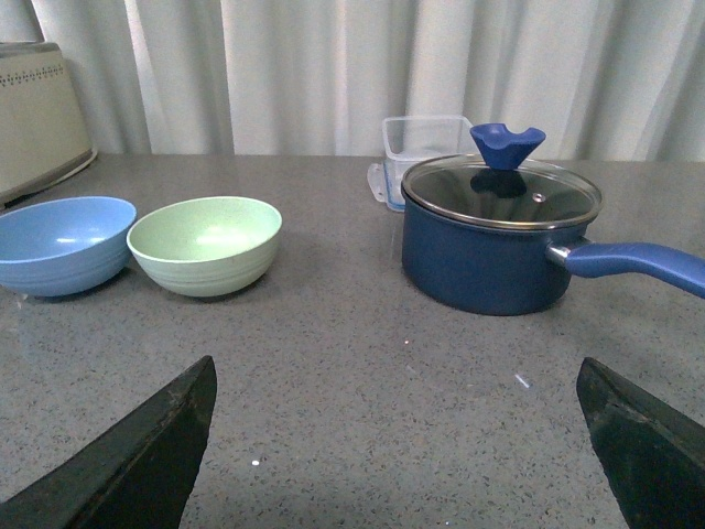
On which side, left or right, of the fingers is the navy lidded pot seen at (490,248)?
right
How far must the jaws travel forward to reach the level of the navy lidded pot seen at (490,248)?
0.222 meters
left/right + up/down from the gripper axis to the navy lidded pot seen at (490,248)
right: 0.096 meters; down: 0.084 meters
